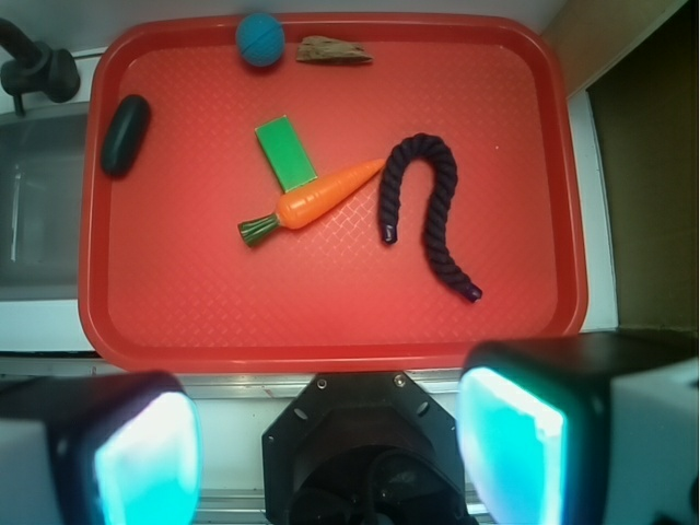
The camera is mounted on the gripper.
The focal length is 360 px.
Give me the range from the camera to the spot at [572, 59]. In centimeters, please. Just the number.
28.8
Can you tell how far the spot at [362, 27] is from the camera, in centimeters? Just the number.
31.0
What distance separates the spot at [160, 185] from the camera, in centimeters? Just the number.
30.0
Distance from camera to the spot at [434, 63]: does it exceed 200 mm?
yes
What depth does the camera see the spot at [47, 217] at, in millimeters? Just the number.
300
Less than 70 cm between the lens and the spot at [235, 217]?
yes
